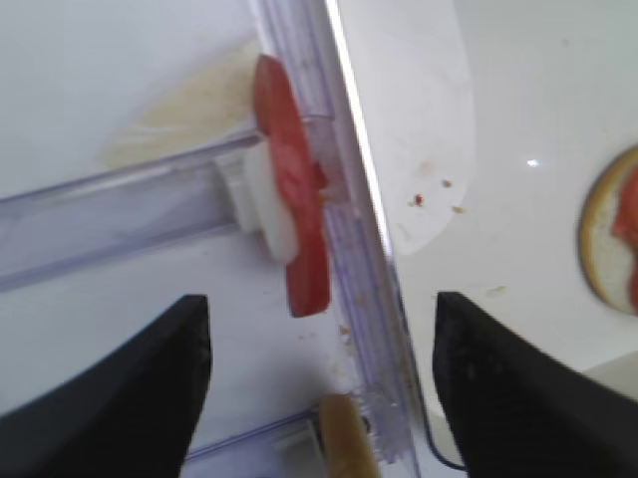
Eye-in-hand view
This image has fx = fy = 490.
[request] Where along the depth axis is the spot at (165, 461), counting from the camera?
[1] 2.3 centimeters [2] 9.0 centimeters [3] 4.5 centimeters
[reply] 2
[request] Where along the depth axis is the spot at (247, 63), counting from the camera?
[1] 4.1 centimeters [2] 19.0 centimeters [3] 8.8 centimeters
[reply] 2
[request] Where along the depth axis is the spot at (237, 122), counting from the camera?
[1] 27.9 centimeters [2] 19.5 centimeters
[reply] 2
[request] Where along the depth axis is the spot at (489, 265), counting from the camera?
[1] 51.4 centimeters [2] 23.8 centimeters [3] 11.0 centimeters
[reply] 2
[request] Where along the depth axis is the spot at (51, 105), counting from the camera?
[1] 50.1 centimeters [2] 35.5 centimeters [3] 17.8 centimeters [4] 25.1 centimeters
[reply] 3
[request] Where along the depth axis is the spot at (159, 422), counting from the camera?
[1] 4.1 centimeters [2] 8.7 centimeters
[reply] 2
